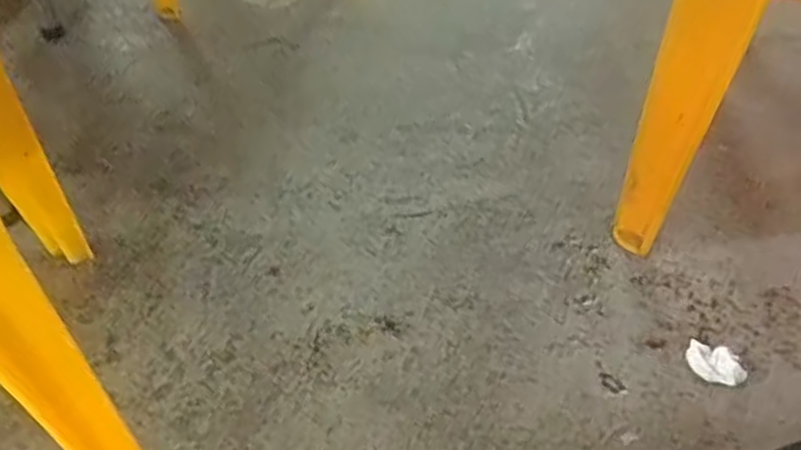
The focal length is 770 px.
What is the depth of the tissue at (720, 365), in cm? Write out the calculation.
Edges: (685, 357), (747, 373)
True size ≈ 7.8 cm
Apparent size = √((747 − 685)² + (373 − 357)²) = 64 px
Distance from the camera = focal length × true size / apparent size = 770 × 7.8 / 64 = 93.8 cm
